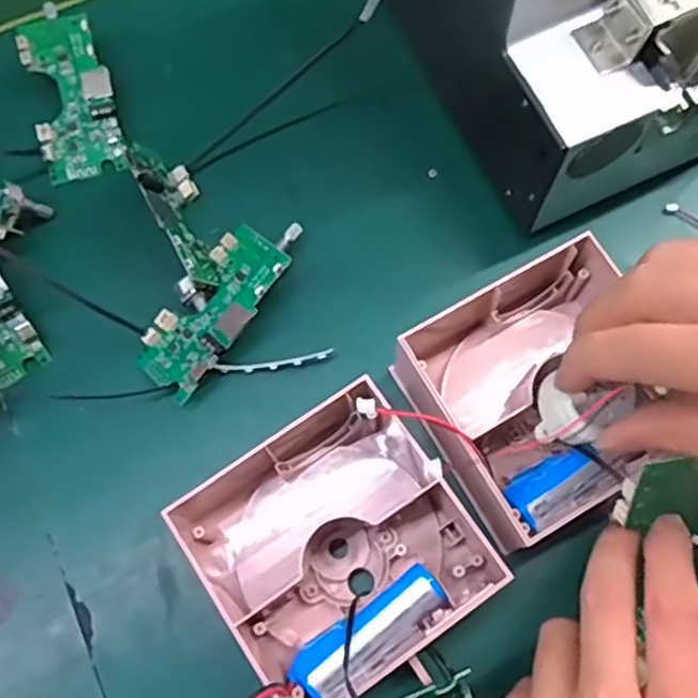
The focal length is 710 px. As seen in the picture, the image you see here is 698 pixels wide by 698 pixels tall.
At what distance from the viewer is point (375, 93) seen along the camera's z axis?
383 millimetres

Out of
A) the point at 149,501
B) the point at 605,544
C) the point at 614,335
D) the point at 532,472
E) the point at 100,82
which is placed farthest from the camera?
the point at 100,82

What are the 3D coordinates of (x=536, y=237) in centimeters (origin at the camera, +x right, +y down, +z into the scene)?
(9.7, -5.7, 36.5)

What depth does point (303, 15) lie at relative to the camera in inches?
16.43

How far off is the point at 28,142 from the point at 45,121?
0.014m

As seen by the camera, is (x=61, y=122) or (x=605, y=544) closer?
(x=605, y=544)

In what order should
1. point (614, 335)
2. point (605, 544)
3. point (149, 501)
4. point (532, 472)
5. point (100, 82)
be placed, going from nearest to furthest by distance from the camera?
point (614, 335), point (605, 544), point (532, 472), point (149, 501), point (100, 82)

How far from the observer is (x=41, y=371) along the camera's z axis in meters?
0.348

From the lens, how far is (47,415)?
340 mm

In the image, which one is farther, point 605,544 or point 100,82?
point 100,82

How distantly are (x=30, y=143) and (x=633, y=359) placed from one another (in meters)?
0.315

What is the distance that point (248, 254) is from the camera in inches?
13.47

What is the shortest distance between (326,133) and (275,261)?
0.089 meters

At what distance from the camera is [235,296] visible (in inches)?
13.26

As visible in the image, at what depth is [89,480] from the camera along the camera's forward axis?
332 millimetres

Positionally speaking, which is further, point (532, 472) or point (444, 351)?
point (444, 351)

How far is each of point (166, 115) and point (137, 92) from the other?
0.020 m

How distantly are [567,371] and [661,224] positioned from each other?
0.503 ft

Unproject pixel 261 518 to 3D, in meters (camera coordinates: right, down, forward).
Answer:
(-0.039, 0.076, 0.315)

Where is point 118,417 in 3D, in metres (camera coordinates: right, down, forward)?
(-0.110, 0.033, 0.340)

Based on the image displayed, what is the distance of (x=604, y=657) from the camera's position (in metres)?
0.233

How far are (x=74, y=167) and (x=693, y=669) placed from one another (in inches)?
14.12

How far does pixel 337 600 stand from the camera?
30.1 centimetres
